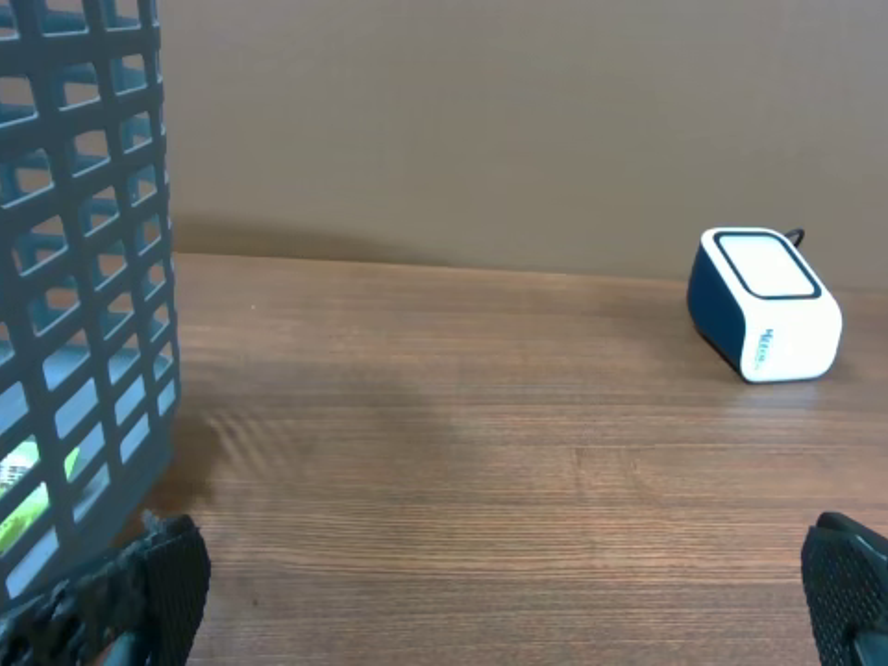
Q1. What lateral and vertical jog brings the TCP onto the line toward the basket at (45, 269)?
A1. Left: 16.0 cm; up: 0.2 cm.

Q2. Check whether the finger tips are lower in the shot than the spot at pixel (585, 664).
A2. No.

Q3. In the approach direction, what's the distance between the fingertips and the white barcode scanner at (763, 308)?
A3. Approximately 35.1 cm.

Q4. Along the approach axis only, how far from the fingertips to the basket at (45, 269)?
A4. Approximately 12.4 cm.

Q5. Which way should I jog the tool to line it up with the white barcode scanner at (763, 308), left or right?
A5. Right.

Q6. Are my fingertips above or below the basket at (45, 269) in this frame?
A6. Below.

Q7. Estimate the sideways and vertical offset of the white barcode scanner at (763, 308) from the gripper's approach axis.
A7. Right: 19.5 cm; down: 11.1 cm.

